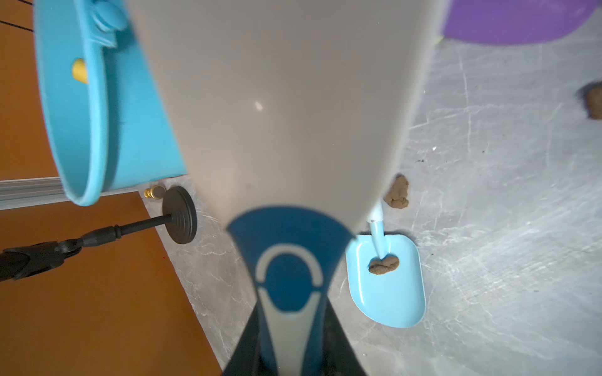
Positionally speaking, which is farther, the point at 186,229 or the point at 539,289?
the point at 186,229

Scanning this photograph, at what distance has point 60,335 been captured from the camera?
0.38m

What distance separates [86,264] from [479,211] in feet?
2.27

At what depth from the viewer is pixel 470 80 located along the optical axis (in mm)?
166

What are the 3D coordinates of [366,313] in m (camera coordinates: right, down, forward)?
(0.076, 0.127, 0.223)

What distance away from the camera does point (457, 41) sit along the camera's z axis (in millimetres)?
167

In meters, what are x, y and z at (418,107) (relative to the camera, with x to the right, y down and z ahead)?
(0.110, -0.065, 0.187)

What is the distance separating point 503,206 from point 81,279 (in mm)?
696

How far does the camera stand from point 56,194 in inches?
20.01

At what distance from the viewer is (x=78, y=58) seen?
0.25 meters

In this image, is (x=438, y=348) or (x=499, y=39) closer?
(x=499, y=39)

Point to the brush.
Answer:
[287, 113]

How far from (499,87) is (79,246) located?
1.736ft

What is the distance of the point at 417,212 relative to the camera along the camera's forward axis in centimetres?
19.8

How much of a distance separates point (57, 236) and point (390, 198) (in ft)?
2.24

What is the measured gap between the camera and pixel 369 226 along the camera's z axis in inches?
8.73

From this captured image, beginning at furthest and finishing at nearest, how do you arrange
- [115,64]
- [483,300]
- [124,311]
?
1. [124,311]
2. [483,300]
3. [115,64]

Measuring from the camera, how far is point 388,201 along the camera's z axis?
206mm
